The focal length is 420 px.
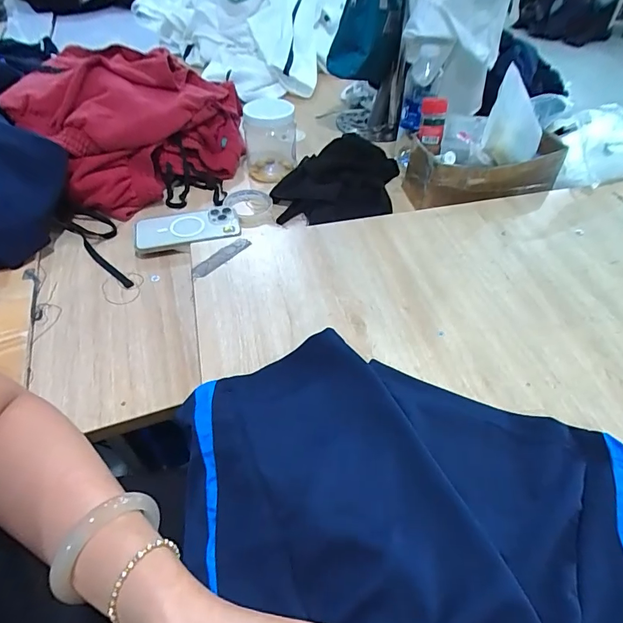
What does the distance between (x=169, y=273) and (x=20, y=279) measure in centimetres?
20.8

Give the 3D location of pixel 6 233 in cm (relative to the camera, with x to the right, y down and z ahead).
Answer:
(-43.3, -11.1, 60.1)

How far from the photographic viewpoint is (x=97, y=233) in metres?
0.682

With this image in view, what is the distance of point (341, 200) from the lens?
73.9cm

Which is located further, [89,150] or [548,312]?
[89,150]

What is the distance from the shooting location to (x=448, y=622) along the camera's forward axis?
0.299m

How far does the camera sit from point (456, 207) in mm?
677

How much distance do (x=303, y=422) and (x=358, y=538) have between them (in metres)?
0.112

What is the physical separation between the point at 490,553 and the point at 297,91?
102.8cm

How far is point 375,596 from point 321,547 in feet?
0.166

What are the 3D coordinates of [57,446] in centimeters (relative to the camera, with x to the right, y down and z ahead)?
(-17.9, 9.6, 29.9)

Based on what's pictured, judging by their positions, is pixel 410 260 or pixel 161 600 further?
pixel 410 260

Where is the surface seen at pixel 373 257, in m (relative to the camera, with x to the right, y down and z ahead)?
(0.089, -0.077, 0.601)

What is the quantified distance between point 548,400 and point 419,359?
13.7cm

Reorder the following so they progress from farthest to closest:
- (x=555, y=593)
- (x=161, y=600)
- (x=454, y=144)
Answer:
(x=454, y=144), (x=555, y=593), (x=161, y=600)

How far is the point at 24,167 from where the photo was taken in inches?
24.22

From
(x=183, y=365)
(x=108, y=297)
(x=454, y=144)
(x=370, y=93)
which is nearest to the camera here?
(x=183, y=365)

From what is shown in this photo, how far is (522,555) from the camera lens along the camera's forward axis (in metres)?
0.334

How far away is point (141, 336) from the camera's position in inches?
21.77

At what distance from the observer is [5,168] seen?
60.5 centimetres

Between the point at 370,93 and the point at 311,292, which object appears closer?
the point at 311,292

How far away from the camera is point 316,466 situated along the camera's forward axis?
0.378 metres

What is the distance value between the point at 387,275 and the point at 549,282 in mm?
214
